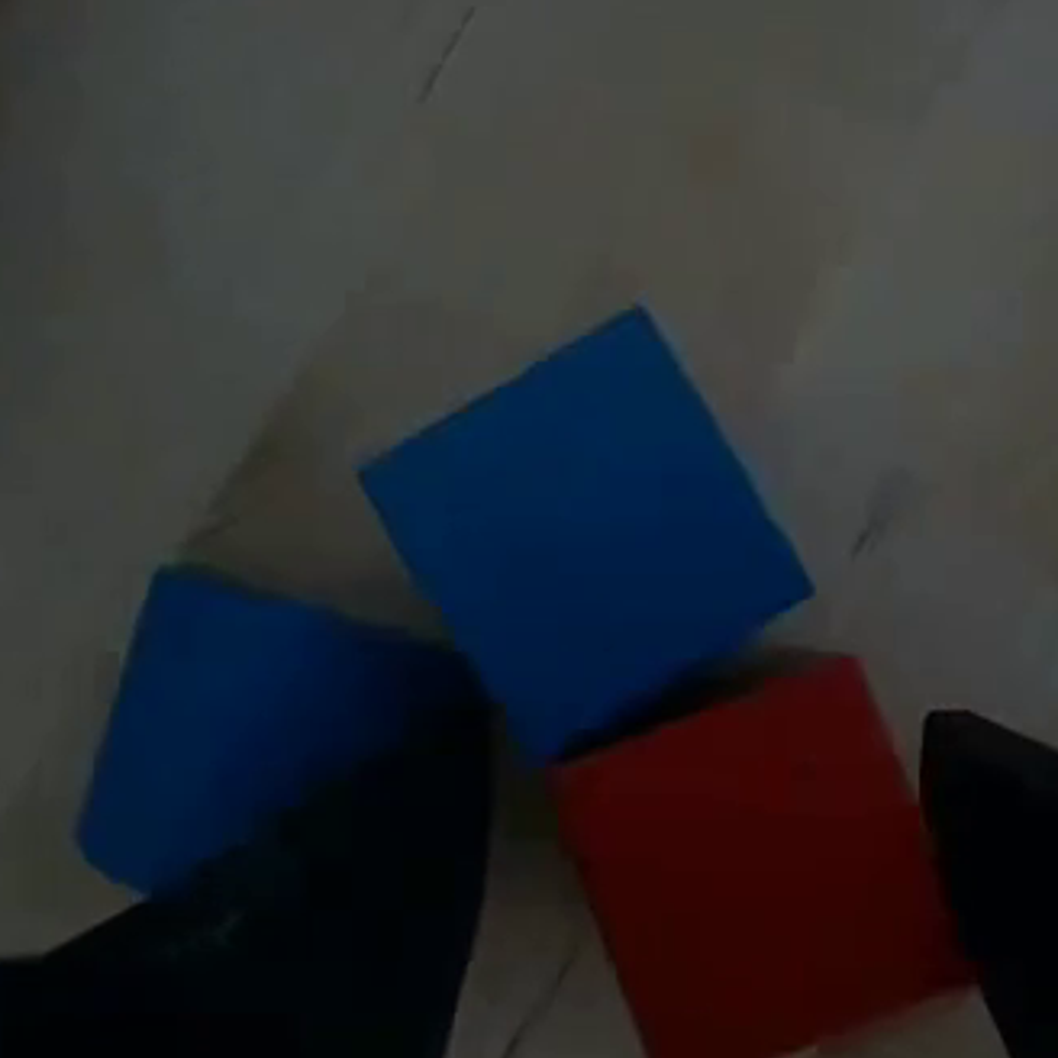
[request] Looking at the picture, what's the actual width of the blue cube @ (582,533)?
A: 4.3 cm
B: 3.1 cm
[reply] B
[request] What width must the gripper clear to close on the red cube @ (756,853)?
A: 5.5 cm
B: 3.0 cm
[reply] B
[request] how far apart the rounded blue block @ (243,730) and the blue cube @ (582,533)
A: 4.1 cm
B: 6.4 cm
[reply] A
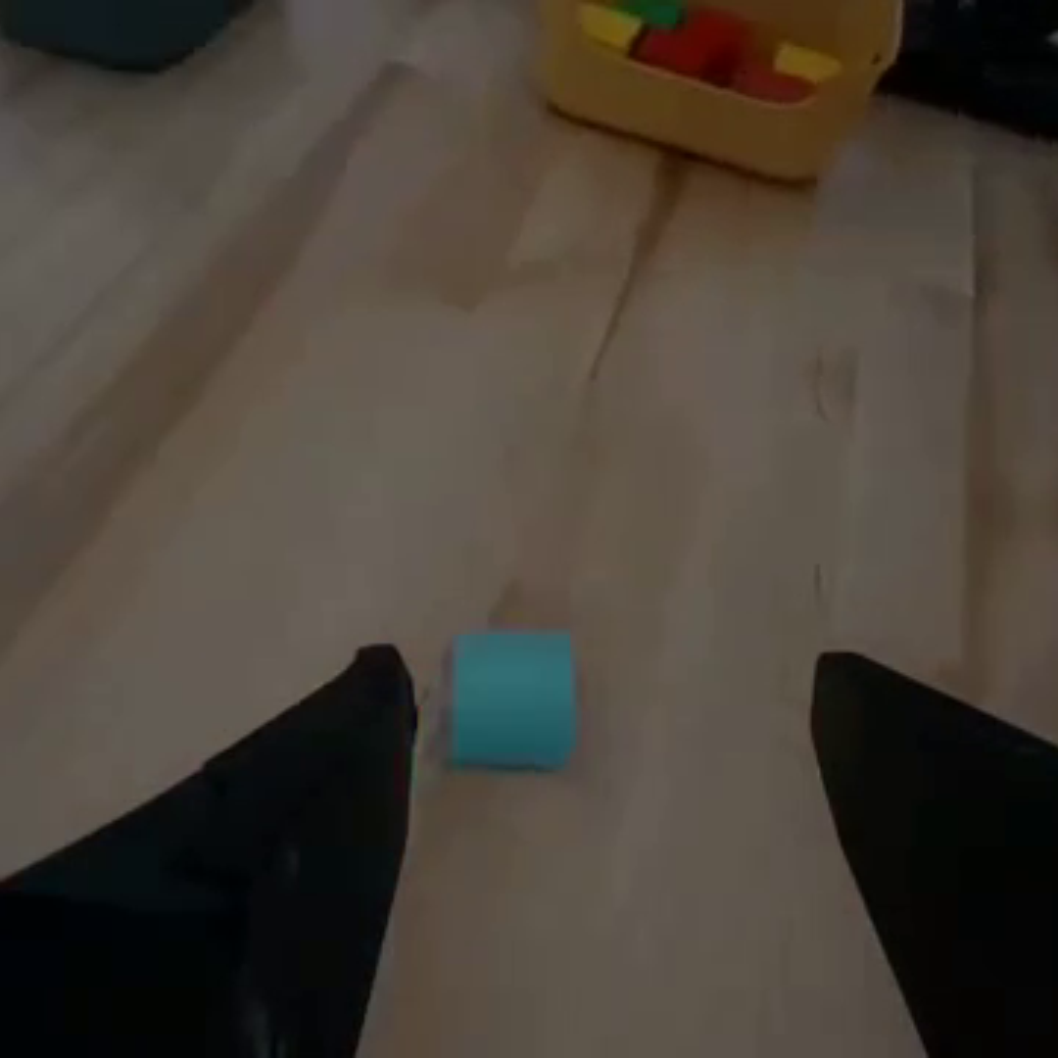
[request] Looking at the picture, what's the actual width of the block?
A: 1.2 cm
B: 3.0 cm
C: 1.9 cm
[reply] B
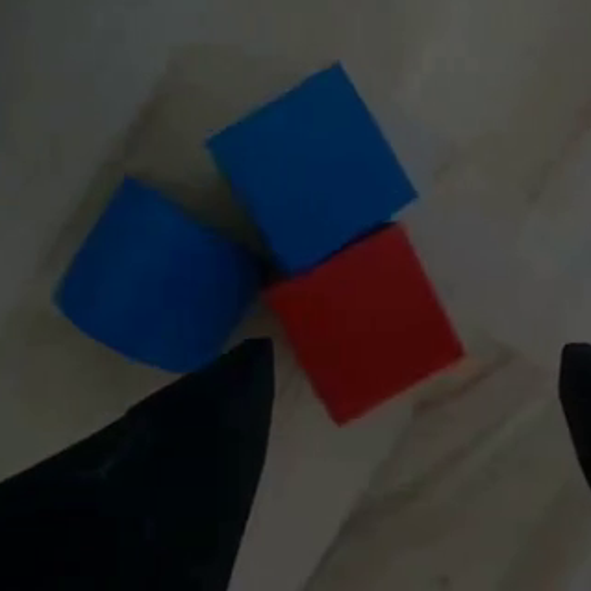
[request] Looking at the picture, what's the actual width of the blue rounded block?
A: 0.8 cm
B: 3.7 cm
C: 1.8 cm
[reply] B
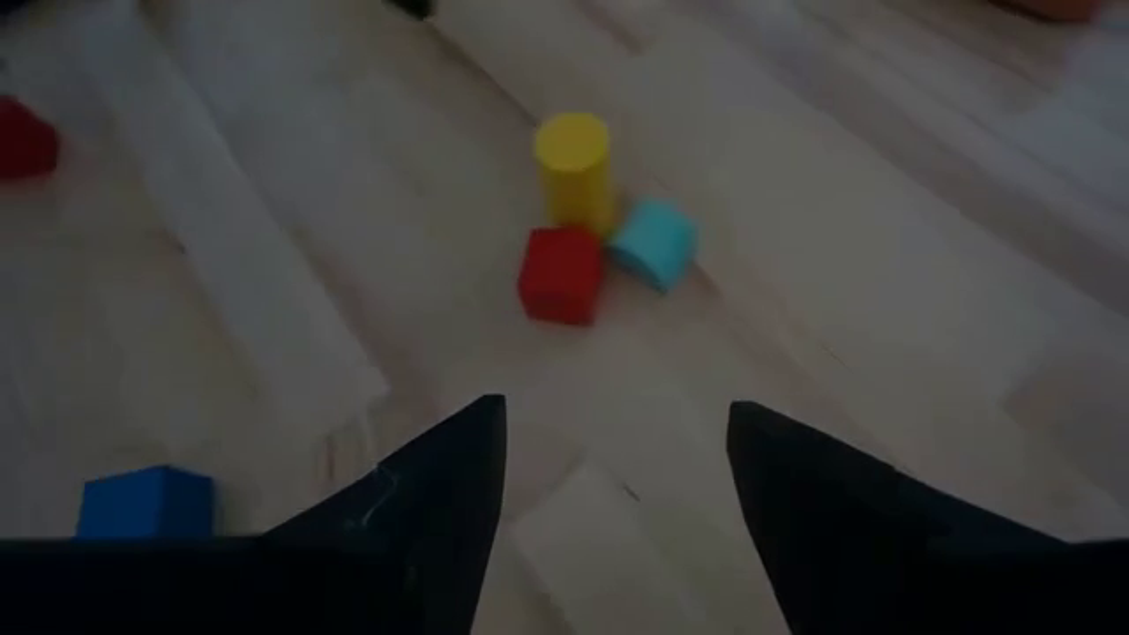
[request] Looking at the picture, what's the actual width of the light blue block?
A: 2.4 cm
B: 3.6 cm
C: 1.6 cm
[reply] B
